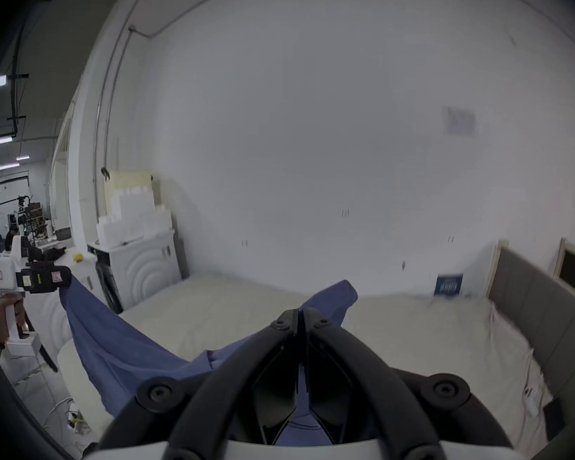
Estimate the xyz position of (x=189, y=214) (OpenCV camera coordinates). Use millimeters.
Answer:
(-777, -119, 1454)

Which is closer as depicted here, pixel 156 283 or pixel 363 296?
pixel 363 296

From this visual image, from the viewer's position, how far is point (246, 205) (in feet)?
4.087

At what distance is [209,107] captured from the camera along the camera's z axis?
119.7cm

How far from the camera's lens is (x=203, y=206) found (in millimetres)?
1383

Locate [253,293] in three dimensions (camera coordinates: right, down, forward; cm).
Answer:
(-20.7, 38.4, 116.6)

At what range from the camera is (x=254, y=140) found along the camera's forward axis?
1.133 meters

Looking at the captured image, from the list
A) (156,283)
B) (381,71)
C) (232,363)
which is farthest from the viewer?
(156,283)

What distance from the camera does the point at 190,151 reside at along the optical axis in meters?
1.334

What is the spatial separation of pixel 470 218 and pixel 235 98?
1.620 metres

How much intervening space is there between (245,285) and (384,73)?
1.536 meters

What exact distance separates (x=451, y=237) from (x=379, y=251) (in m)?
0.431

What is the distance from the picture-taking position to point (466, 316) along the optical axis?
0.637m

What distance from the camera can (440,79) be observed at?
66.2 cm

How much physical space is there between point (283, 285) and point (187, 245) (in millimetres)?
874

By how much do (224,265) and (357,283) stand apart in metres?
0.934

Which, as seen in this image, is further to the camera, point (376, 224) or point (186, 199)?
point (186, 199)

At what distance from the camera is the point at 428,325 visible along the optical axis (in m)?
0.684

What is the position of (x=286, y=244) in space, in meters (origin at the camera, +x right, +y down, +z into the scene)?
(-0.007, 0.087, 1.201)

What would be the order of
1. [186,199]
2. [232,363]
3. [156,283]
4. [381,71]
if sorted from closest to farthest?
[232,363]
[381,71]
[156,283]
[186,199]

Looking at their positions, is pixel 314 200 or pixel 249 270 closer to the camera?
pixel 314 200

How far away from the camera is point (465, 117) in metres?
0.667

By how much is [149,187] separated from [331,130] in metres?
1.420
